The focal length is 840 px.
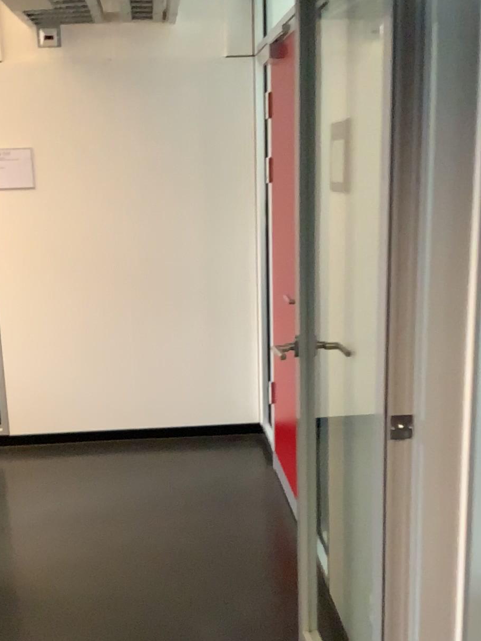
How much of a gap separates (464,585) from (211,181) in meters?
3.43

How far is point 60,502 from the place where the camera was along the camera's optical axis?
405 cm

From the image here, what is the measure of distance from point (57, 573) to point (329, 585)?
3.85 ft

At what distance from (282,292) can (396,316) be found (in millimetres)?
2301

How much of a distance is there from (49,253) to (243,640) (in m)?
2.65

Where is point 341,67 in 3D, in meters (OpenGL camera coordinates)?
(0.28, 0.70, -2.39)

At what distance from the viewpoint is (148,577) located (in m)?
3.28

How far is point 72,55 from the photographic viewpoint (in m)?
4.59

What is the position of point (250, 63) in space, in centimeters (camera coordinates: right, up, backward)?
(5, 141, -472)

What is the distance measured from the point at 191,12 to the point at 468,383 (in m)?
3.54

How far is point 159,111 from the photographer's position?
15.3 ft

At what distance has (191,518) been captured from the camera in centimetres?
386

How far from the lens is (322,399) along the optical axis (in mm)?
2725

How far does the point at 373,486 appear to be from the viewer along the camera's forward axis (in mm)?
2410

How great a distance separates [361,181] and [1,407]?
318 centimetres

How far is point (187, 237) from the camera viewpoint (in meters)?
4.83

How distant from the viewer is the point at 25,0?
11.5ft

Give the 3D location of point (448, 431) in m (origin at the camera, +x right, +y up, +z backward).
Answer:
(0.41, -0.22, -1.68)
